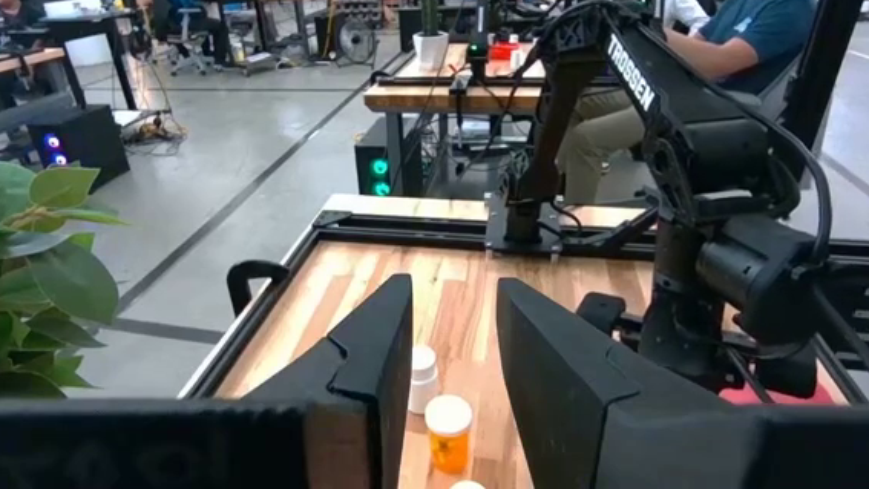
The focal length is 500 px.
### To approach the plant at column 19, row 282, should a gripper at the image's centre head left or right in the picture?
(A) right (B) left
B

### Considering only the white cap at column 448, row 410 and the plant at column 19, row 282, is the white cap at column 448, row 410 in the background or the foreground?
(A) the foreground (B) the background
B

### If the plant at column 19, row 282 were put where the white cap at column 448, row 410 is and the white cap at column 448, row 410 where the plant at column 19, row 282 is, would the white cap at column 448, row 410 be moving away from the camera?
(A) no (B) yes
A

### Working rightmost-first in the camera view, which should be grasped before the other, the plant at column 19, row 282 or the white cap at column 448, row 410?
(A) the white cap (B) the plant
A

